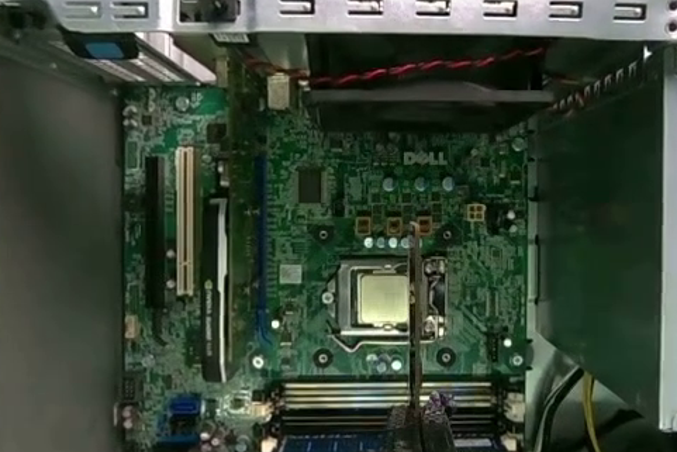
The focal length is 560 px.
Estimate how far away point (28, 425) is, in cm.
24.2
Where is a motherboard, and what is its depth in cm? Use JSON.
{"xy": [269, 223], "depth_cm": 33.7}
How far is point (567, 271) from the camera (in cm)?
29.7
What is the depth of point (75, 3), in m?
0.177
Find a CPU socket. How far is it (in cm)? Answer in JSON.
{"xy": [370, 293], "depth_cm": 33.3}
